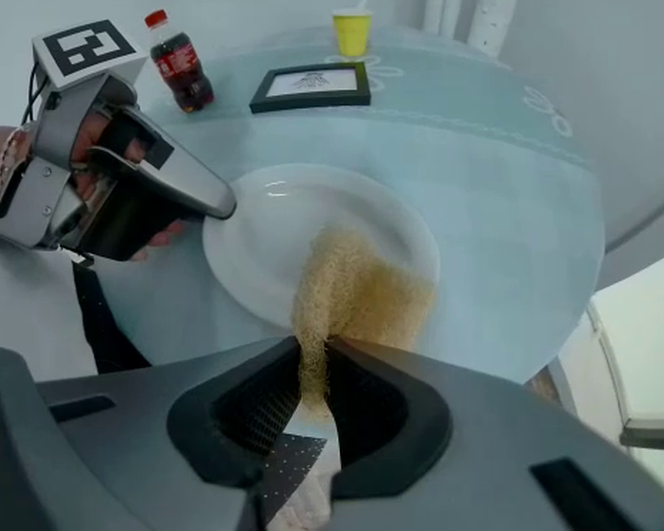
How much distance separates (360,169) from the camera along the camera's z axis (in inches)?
7.21

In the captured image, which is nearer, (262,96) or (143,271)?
(143,271)

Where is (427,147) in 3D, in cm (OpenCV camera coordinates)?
(9.9, -11.5, 18.9)

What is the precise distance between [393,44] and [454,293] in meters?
0.477

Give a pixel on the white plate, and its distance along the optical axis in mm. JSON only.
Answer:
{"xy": [270, 217], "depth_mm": 165}

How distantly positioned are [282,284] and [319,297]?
41 millimetres

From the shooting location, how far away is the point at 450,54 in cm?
27.5

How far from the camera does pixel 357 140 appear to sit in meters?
0.196

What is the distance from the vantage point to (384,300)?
4.85 inches

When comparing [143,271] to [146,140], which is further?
[143,271]

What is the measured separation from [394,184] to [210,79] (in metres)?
0.430

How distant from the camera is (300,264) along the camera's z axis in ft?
0.497

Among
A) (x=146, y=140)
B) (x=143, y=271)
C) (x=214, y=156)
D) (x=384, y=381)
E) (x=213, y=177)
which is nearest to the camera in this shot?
(x=384, y=381)

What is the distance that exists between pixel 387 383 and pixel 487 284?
0.398 ft

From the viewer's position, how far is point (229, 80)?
275 millimetres

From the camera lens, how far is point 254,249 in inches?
6.13

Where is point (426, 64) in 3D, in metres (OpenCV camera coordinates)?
(0.169, -0.327, 0.257)

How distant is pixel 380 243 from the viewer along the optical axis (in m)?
0.151
